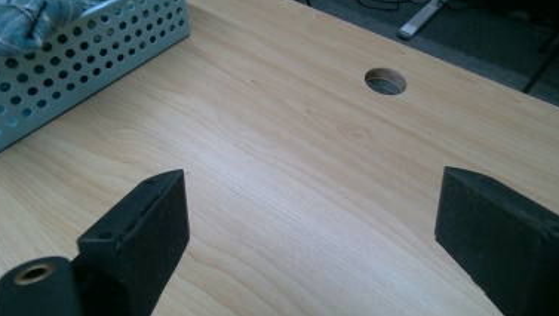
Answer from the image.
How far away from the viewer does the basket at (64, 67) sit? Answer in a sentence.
Looking through the camera, the basket at (64, 67) is about 31 cm away.
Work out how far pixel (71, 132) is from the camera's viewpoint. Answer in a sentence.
From the viewpoint of this photo, pixel (71, 132) is 32 cm away.
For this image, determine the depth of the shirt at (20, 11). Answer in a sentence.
From the viewpoint of this photo, the shirt at (20, 11) is 23 cm away.
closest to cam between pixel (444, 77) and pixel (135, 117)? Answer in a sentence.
Between pixel (135, 117) and pixel (444, 77), the nearer to the camera turns out to be pixel (135, 117).
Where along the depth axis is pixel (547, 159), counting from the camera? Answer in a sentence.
The camera's distance to pixel (547, 159) comes out to 33 cm.
